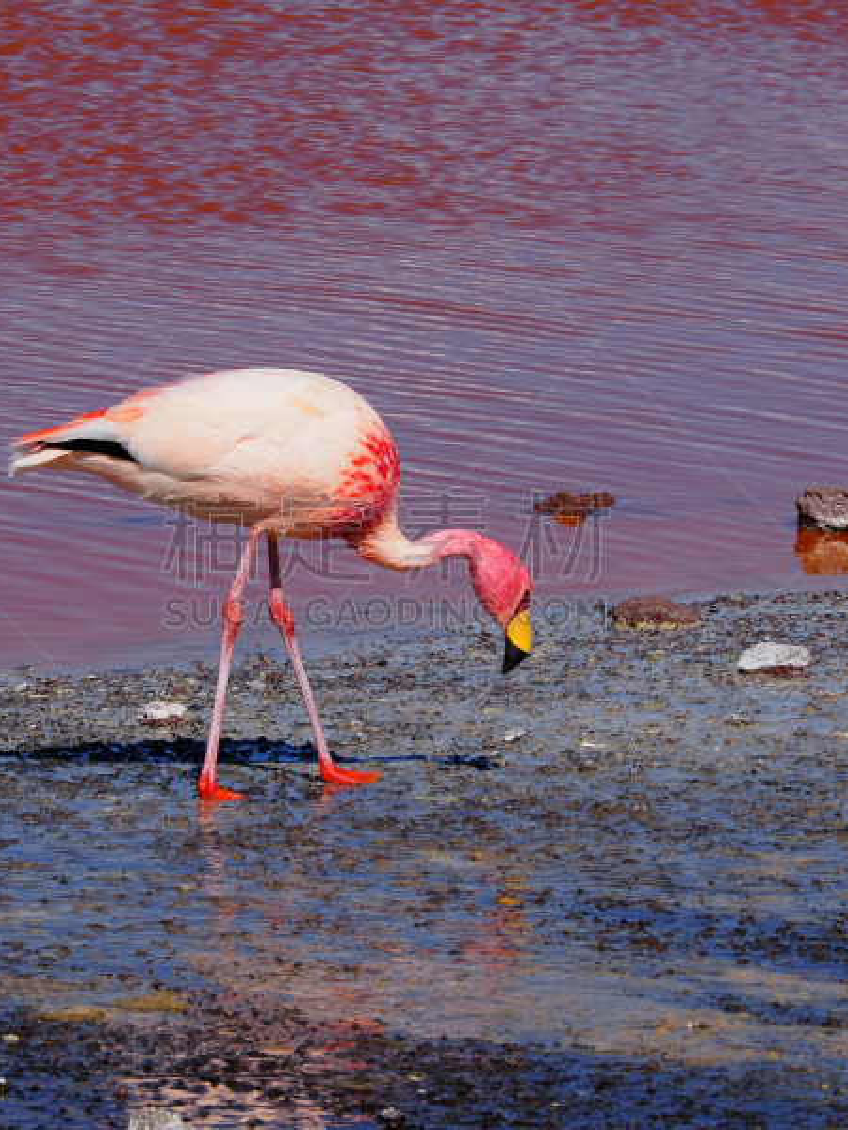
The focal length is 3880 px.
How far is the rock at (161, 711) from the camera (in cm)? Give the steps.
Opposite edges: (139, 713), (189, 713)
Real size ≈ 19.4 cm
Size in the image = 189 - 139 = 50 px
Depth = focal length × real size / size in the image = 3880 × 19.4 / 50 = 1505.4 cm
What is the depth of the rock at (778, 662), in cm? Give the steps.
Opposite edges: (740, 655), (809, 663)
Real size ≈ 28.3 cm
Size in the image = √((809 - 740)² + (663 - 655)²) = 69 px
Depth = focal length × real size / size in the image = 3880 × 28.3 / 69 = 1591.4 cm
